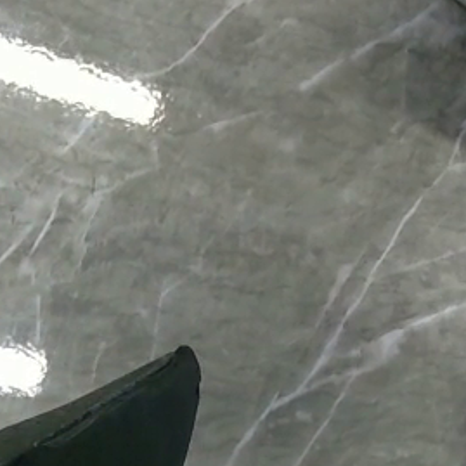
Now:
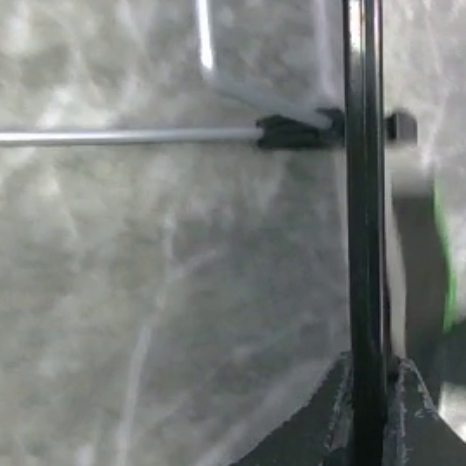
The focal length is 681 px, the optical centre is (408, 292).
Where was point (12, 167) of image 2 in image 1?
[383, 41]
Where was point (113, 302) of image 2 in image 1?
[406, 167]
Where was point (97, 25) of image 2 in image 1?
out of view
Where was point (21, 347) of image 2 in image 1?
[337, 171]
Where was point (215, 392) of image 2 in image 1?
[446, 272]
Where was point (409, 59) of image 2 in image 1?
out of view
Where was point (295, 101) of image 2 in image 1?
out of view
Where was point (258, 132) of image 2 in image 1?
out of view
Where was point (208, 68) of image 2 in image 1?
out of view
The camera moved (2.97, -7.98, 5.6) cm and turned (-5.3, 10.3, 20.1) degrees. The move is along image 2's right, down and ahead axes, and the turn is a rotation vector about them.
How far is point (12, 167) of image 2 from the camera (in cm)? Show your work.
In image 1: (383, 41)
Lens distortion: small
Corrected for the turn = (383, 41) rotated by (5.3, -10.3, -20.1) degrees = (153, 6)
Disparity in y = 6 - 167 = -161 px
Pixels from centre = 6 - 292 = -286 px
Depth = (focal length * move down - pixels from centre * move ahead) / disparity = (681 * (-7.98) - (-286) * 5.6) / (-161) = (-5434.38 - (-1601.6)) / (-161) = -3832.78 / (-161) = 23.8 cm
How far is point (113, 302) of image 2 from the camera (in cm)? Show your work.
In image 1: (406, 167)
Lens distortion: small
Corrected for the turn = (406, 167) rotated by (5.3, -10.3, -20.1) degrees = (227, 129)
Disparity in y = 129 - 302 = -173 px
Pixels from centre = 129 - 292 = -163 px
Depth = (focal length * move down - pixels from centre * move ahead) / disparity = (681 * (-7.98) - (-163) * 5.6) / (-173) = (-5434.38 - (-912.8)) / (-173) = -4521.58 / (-173) = 26.1 cm
